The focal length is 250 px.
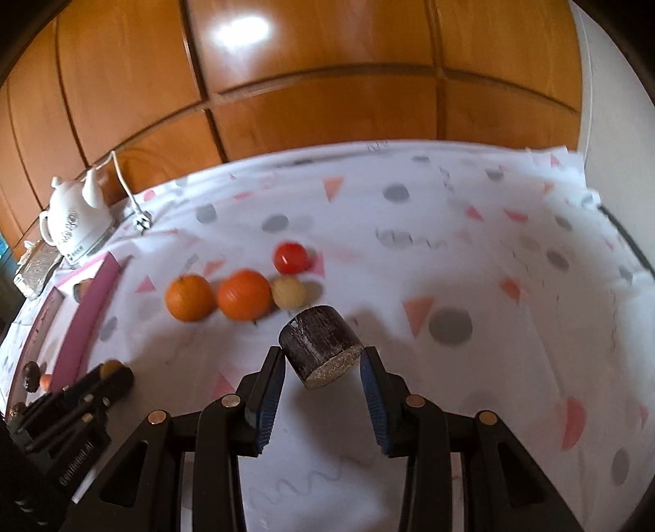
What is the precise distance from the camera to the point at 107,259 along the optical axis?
0.23 m

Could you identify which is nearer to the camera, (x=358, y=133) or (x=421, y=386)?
(x=421, y=386)

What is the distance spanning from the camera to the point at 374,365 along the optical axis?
3.81 inches

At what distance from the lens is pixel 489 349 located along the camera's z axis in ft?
0.43

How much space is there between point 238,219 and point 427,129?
33.4 cm

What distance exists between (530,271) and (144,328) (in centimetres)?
34.7

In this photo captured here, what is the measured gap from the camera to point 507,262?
17.9 cm

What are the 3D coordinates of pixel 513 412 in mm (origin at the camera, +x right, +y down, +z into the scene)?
(108, 72, 99)

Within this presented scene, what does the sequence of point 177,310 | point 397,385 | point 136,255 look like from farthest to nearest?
point 136,255, point 177,310, point 397,385

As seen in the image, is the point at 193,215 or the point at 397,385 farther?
the point at 193,215

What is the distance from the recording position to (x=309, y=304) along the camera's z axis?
0.18 m

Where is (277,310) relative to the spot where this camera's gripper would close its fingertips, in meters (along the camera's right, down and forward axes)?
(-0.034, -0.018, 0.054)

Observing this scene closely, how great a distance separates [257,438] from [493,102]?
1.716 ft

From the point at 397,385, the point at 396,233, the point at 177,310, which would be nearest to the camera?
the point at 397,385

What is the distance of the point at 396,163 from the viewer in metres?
0.33

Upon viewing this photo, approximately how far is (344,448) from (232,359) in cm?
9.1

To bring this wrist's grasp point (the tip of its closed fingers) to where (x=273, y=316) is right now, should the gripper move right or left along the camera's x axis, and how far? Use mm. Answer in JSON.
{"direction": "left", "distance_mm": 37}

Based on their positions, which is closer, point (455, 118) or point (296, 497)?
point (296, 497)

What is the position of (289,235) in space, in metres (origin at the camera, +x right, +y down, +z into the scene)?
(-0.033, -0.050, 0.248)

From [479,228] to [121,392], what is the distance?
13.33 inches

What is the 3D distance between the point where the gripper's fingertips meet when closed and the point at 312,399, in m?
0.03

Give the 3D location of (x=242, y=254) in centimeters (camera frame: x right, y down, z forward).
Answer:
(-7.9, -3.1, 23.9)

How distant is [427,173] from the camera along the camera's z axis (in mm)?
251

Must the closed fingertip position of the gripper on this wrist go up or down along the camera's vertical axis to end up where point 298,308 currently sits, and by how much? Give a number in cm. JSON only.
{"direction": "up", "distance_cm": 2.0}

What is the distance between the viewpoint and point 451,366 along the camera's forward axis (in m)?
0.13

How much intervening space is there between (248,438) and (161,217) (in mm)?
410

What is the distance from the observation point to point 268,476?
0.10m
